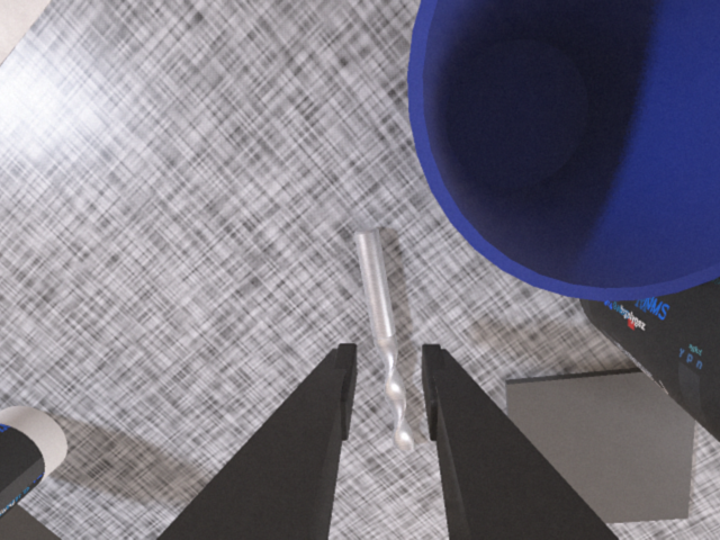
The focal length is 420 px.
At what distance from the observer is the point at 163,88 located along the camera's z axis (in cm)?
18.5

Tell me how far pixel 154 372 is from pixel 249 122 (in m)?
0.135

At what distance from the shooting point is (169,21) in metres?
0.177

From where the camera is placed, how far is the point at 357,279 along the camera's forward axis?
0.199m

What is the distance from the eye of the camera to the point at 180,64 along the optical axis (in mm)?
181

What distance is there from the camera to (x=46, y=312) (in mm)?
220

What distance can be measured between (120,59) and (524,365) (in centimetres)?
22.5

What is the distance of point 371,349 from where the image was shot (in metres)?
0.208

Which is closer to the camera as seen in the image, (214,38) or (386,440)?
(214,38)

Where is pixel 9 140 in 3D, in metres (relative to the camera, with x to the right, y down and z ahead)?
(-0.155, -0.058, 0.198)

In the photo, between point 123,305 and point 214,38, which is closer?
point 214,38

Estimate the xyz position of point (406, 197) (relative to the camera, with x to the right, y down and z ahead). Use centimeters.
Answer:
(2.1, -3.2, 18.6)

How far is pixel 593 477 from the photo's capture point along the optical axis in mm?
210

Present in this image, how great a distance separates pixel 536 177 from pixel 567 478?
0.154m

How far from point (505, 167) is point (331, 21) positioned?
0.301 feet

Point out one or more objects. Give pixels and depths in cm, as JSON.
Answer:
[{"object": "tile", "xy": [610, 440], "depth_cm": 20.4}, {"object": "cup", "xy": [631, 132], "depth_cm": 13.9}]

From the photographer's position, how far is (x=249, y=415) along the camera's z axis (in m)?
0.225
